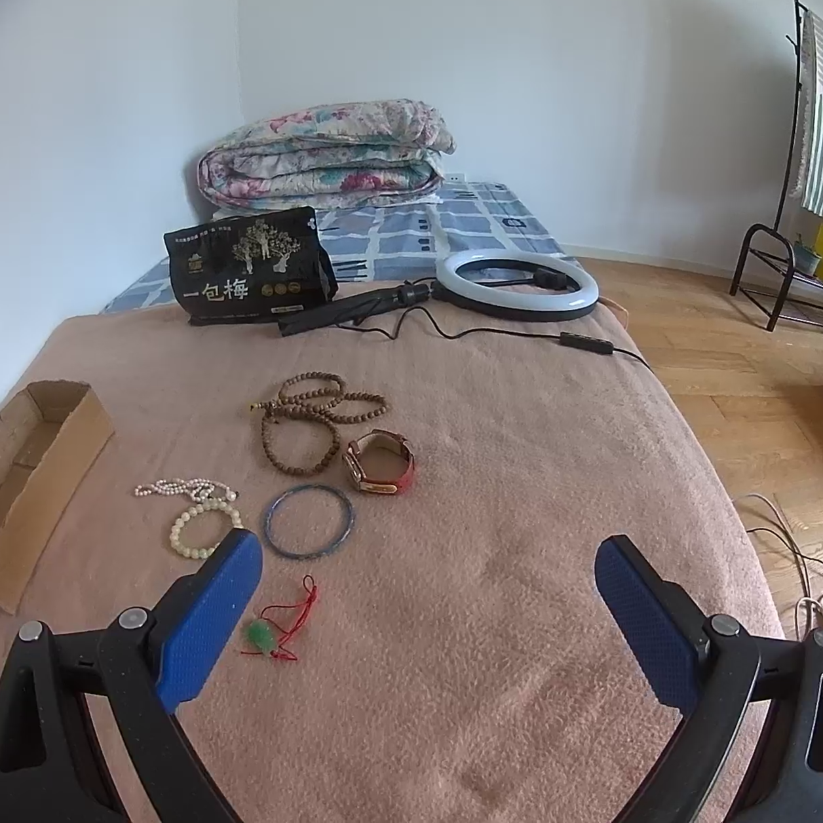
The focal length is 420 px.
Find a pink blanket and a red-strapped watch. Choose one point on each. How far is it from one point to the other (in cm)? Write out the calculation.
Pink blanket: pixel (464, 677), depth ≈ 21.7 cm
Red-strapped watch: pixel (378, 438), depth ≈ 35.9 cm
Gap in the image plane ≈ 15.3 cm
Depth gap = 35.9 - 21.7 = 14.2 cm
Distance = √(gap in the image plane² + depth gap²) = √(15.3² + 14.2²) = 20.9 cm
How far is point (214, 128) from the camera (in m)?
1.05
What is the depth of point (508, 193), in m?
1.28
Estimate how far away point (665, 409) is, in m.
0.41
